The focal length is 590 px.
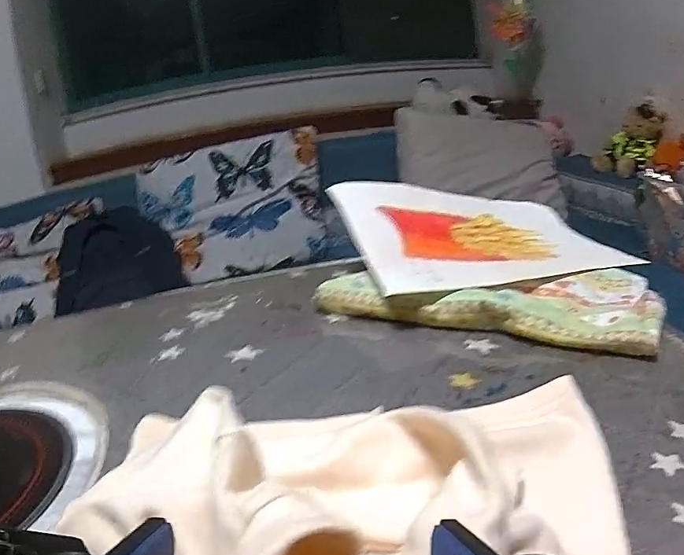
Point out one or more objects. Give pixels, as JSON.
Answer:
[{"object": "garment", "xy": [382, 473]}]

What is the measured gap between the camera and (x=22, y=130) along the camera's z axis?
1876 mm

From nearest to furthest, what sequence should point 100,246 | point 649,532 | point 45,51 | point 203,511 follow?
point 203,511 → point 649,532 → point 100,246 → point 45,51

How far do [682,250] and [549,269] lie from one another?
111.8 cm

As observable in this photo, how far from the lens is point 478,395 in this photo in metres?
0.377

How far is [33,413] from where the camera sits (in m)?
0.424

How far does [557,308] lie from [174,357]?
0.327 meters

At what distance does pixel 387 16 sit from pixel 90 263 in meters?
1.966

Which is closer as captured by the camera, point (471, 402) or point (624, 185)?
point (471, 402)

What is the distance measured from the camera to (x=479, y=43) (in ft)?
9.263

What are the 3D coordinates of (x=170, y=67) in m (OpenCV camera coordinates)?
(-0.782, -1.023, 2.580)

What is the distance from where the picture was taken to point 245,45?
103.69 inches

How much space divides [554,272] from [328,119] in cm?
184.5

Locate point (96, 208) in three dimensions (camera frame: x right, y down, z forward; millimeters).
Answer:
(-789, -248, 1791)

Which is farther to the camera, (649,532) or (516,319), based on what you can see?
(516,319)

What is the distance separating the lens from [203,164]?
6.071 ft

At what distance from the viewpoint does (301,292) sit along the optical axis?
0.612 meters

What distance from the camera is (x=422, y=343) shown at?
0.466 m
